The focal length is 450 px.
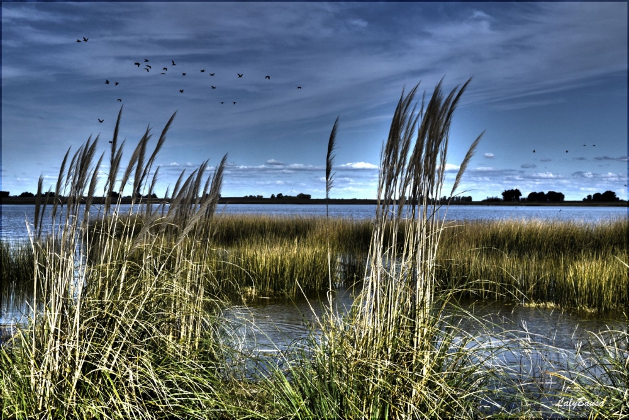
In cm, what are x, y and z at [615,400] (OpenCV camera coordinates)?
(158, 100, 237)

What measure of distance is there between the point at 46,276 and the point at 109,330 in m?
0.57

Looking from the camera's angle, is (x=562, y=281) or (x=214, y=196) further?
(x=562, y=281)

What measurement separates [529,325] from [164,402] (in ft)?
14.8

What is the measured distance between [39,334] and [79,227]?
26.9 inches

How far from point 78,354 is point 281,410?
117 cm

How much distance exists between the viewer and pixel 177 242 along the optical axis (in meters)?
3.40

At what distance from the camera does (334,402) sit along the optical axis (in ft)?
7.37

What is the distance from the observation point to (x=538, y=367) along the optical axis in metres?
3.81

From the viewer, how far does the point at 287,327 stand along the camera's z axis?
17.3 feet

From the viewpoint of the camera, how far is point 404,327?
2.58m

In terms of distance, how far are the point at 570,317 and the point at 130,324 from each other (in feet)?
18.6

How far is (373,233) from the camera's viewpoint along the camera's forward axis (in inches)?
110

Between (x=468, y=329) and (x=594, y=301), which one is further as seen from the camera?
(x=594, y=301)

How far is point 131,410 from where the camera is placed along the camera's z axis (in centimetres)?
231

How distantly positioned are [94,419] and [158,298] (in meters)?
0.83

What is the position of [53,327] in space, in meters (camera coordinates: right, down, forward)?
(-1.44, 0.64, 2.48)

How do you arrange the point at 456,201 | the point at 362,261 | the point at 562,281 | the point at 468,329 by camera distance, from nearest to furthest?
the point at 456,201 < the point at 468,329 < the point at 562,281 < the point at 362,261

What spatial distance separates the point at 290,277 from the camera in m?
7.58

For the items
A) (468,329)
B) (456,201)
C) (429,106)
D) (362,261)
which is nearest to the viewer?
(429,106)

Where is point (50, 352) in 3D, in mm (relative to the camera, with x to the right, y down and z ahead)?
(-1442, 775, 2455)

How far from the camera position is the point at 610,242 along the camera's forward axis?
41.7ft

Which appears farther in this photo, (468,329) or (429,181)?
(468,329)
